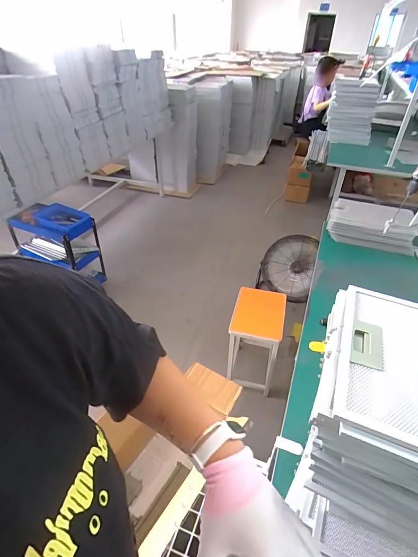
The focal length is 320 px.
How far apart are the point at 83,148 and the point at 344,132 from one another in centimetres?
192.0

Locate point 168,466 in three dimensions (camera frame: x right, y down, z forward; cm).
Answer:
(-15.4, 72.1, 121.9)

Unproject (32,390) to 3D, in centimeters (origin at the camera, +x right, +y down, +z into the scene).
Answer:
(-11.9, 7.5, 21.4)

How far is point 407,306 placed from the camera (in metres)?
0.509

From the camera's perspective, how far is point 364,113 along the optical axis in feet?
7.639

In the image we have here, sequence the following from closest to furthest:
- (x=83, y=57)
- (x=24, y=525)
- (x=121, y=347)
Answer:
(x=24, y=525) < (x=121, y=347) < (x=83, y=57)

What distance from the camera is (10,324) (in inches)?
8.20

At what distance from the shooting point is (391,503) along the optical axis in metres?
0.434

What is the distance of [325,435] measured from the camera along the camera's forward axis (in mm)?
434

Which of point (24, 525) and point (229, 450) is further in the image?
point (229, 450)

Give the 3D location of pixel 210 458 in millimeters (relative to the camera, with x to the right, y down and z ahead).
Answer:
(2, 208, 367)

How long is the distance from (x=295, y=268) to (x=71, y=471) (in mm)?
1941

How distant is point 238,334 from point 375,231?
0.727 m

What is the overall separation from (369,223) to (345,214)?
134 mm

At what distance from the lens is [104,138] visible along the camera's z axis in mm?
2282

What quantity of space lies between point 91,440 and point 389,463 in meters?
0.376

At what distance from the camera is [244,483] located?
0.351 metres

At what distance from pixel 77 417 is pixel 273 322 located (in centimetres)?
130.6

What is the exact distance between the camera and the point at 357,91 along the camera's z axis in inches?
90.59

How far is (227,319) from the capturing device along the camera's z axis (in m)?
2.028

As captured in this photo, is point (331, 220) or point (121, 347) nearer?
point (121, 347)

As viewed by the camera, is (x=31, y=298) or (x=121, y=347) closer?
(x=31, y=298)

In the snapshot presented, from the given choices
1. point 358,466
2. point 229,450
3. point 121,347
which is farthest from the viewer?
point 358,466
